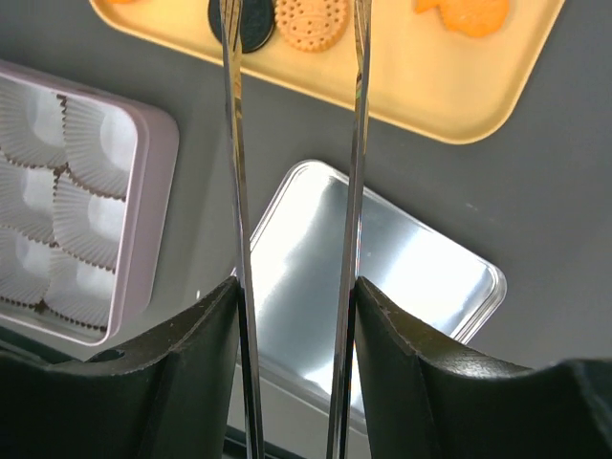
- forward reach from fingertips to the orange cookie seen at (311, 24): 18.2 centimeters
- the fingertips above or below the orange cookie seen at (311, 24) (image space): below
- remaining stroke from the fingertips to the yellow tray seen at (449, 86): 15.5 centimeters
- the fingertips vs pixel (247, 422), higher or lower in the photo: higher
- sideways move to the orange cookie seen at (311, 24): right: 0.8 centimeters
